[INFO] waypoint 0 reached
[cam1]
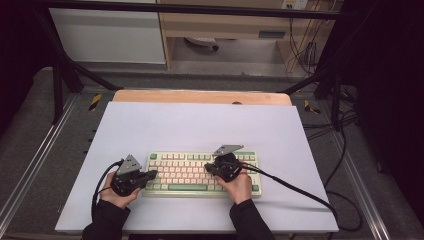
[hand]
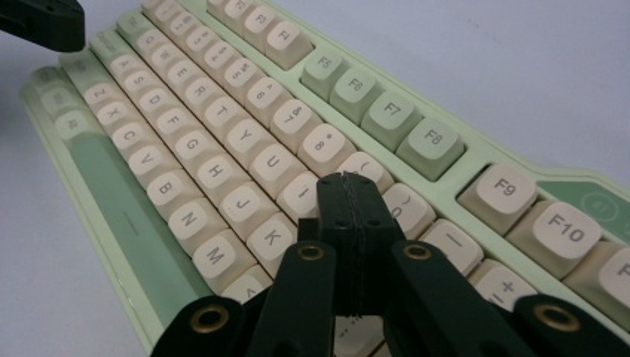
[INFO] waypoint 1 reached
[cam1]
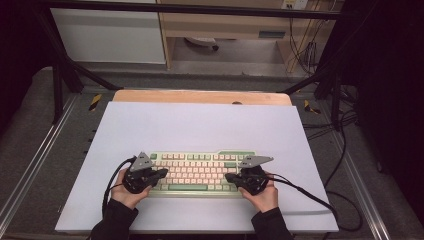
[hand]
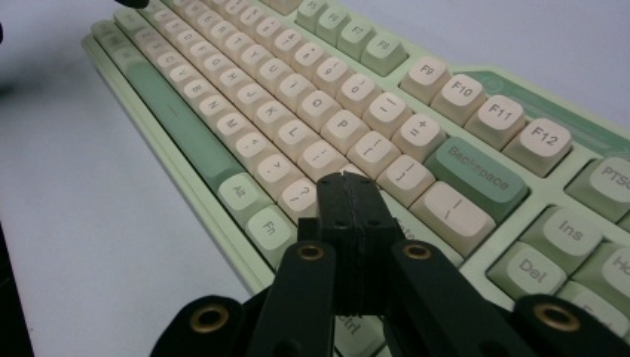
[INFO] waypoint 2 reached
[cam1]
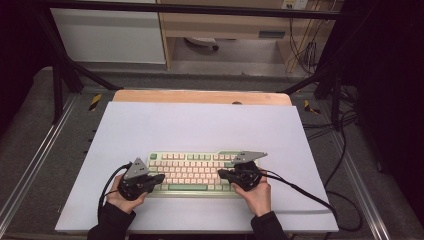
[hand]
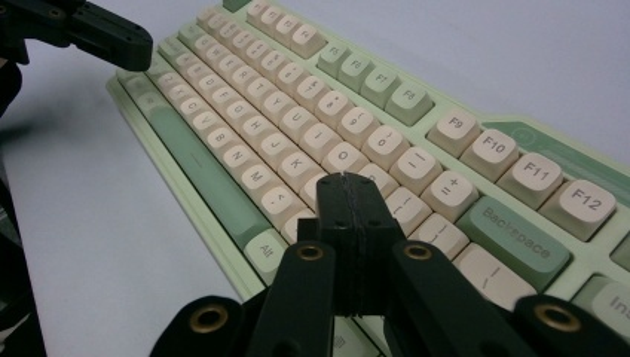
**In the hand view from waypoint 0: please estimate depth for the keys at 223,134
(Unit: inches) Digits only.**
5.5

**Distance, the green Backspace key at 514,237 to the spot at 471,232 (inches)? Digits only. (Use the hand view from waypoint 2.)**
0.6

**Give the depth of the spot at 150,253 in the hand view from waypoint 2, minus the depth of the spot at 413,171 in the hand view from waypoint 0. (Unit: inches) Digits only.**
2.6

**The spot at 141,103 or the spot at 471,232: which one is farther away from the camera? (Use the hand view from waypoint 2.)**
spot at 141,103

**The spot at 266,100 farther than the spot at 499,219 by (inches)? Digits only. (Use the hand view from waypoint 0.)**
1.5

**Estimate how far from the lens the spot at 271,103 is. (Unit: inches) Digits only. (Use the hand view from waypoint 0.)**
5.4

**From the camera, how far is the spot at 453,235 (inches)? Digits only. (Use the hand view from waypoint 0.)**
3.9

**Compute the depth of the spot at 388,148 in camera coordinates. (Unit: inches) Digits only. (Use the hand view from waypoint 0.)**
4.9

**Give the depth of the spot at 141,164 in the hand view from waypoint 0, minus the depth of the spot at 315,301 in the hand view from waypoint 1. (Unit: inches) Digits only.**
3.2

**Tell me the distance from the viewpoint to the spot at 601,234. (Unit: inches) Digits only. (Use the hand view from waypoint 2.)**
4.7

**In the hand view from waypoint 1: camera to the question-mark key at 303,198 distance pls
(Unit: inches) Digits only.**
5.3

